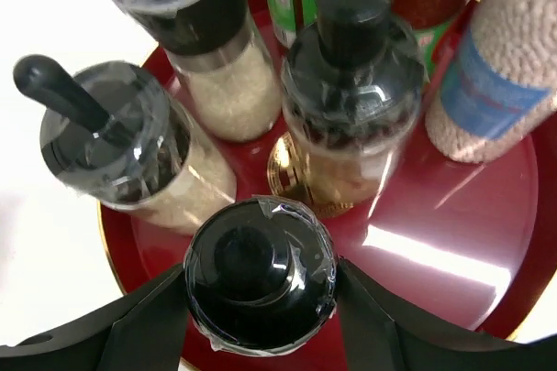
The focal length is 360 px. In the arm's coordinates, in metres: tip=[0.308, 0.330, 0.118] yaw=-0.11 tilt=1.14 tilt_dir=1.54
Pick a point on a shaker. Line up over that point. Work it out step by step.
Shaker: pixel (353, 68)
Going straight down, the gripper lands at: (262, 269)
Offset right in the image ≈ 0.041 m
Offset up in the image ≈ 0.068 m
Image right, in the arm's axes = (cos(yaw), sin(yaw)) = (cos(-0.11), sin(-0.11)) = (0.994, -0.110)
Image up, in the arm's axes = (-sin(yaw), cos(yaw)) = (0.110, 0.994)
Move = offset right × image right + offset up × image up = 0.041 × (0.994, -0.110) + 0.068 × (0.110, 0.994) = (0.048, 0.063) m
Target = tip + move = (0.308, 0.330) + (0.048, 0.063) = (0.356, 0.393) m
Distance to move = √(0.048² + 0.063²) = 0.079 m
Lined up already (within 0.02 m)? 0.079 ≥ 0.02, so no
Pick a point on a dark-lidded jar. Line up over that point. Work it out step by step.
Dark-lidded jar: pixel (164, 174)
Going straight down, the gripper lands at: (262, 269)
Offset right in the image ≈ -0.043 m
Offset up in the image ≈ 0.043 m
Image right, in the arm's axes = (cos(yaw), sin(yaw)) = (cos(-0.11), sin(-0.11)) = (0.994, -0.110)
Image up, in the arm's axes = (-sin(yaw), cos(yaw)) = (0.110, 0.994)
Move = offset right × image right + offset up × image up = -0.043 × (0.994, -0.110) + 0.043 × (0.110, 0.994) = (-0.038, 0.047) m
Target = tip + move = (0.308, 0.330) + (-0.038, 0.047) = (0.270, 0.377) m
Distance to move = √((-0.038)² + 0.047²) = 0.060 m
Lined up already (within 0.02 m)? 0.060 ≥ 0.02, so no
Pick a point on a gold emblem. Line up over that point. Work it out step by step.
Gold emblem: pixel (286, 182)
Going straight down, the gripper lands at: (262, 269)
Offset right in the image ≈ -0.001 m
Offset up in the image ≈ 0.071 m
Image right, in the arm's axes = (cos(yaw), sin(yaw)) = (cos(-0.11), sin(-0.11)) = (0.994, -0.110)
Image up, in the arm's axes = (-sin(yaw), cos(yaw)) = (0.110, 0.994)
Move = offset right × image right + offset up × image up = -0.001 × (0.994, -0.110) + 0.071 × (0.110, 0.994) = (0.007, 0.071) m
Target = tip + move = (0.308, 0.330) + (0.007, 0.071) = (0.315, 0.401) m
Distance to move = √(0.007² + 0.071²) = 0.071 m
Lined up already (within 0.02 m)? 0.071 ≥ 0.02, so no
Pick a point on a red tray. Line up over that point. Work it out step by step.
Red tray: pixel (466, 240)
Going straight down, the gripper lands at: (262, 269)
Offset right in the image ≈ 0.112 m
Offset up in the image ≈ 0.025 m
Image right, in the arm's axes = (cos(yaw), sin(yaw)) = (cos(-0.11), sin(-0.11)) = (0.994, -0.110)
Image up, in the arm's axes = (-sin(yaw), cos(yaw)) = (0.110, 0.994)
Move = offset right × image right + offset up × image up = 0.112 × (0.994, -0.110) + 0.025 × (0.110, 0.994) = (0.114, 0.013) m
Target = tip + move = (0.308, 0.330) + (0.114, 0.013) = (0.422, 0.343) m
Distance to move = √(0.114² + 0.013²) = 0.115 m
Lined up already (within 0.02 m)? 0.115 ≥ 0.02, so no
